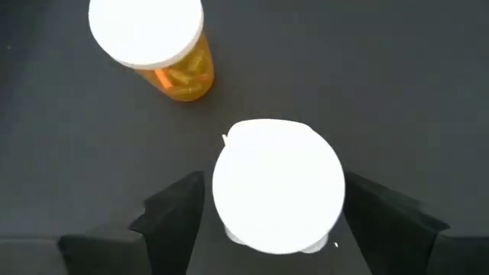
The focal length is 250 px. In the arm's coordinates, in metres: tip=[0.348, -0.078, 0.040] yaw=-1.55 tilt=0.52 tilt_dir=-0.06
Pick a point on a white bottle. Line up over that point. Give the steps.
White bottle: pixel (279, 153)
Going straight down, the gripper lands at: (269, 183)
Error right in the image ~ 0.000 m
Error up in the image ~ 0.010 m
Image right, in the arm's axes = (cos(yaw), sin(yaw)) = (cos(-1.55), sin(-1.55)) = (0.021, -1.000)
Image up, in the arm's axes = (-sin(yaw), cos(yaw)) = (1.000, 0.021)
Move = error right * image right + error up * image up = 0.000 * (0.021, -1.000) + 0.010 * (1.000, 0.021) = (0.010, 0.000) m
New position = tip + move = (0.348, -0.078) + (0.010, 0.000) = (0.358, -0.078) m
Distance to move = sqrt(0.010**2 + 0.000**2) = 0.010 m
Lined up already (within 0.02 m)? 0.010 < 0.02, so yes
